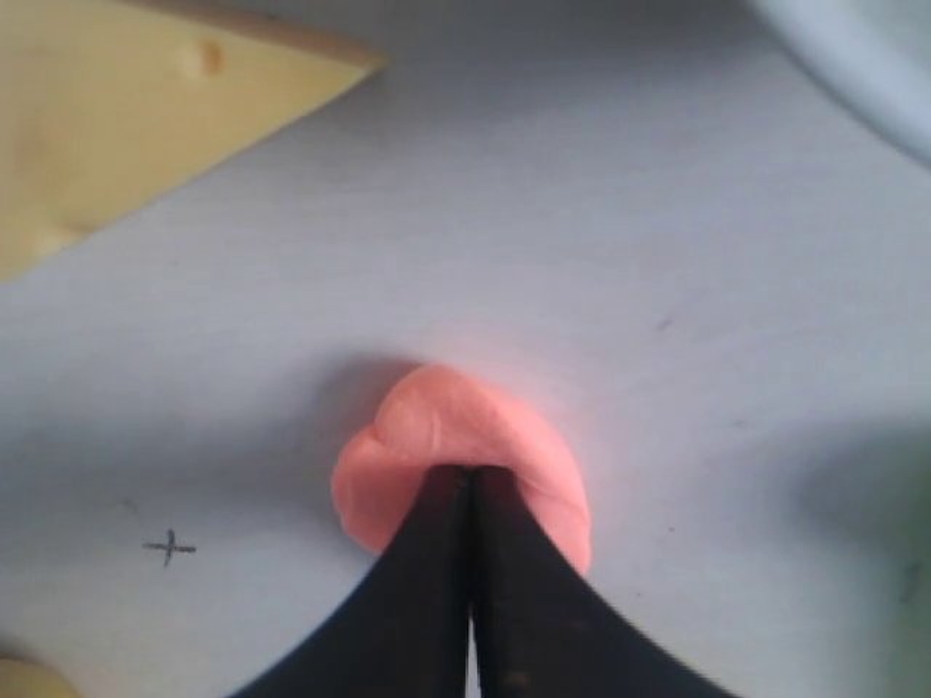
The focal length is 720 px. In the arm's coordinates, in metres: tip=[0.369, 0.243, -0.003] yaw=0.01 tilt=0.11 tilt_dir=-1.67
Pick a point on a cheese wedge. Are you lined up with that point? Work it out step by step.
Cheese wedge: at (133, 118)
Spot straight below the gripper: (471, 447)
Offset right in the image ≈ -0.041 m
Offset up in the image ≈ 0.066 m
Image right, in the arm's axes = (cos(yaw), sin(yaw)) = (cos(0.01), sin(0.01)) = (1.000, 0.010)
Image up, in the arm's axes = (-sin(yaw), cos(yaw)) = (-0.010, 1.000)
Move = offset right · image right + offset up · image up = -0.041 · (1.000, 0.010) + 0.066 · (-0.010, 1.000) = (-0.042, 0.066) m
New position = tip + move = (0.369, 0.243) + (-0.042, 0.066) = (0.327, 0.309) m
Distance to move = √((-0.042)² + 0.066²) = 0.078 m
Lined up (within 0.02 m)? 0.078 ≥ 0.02, so no
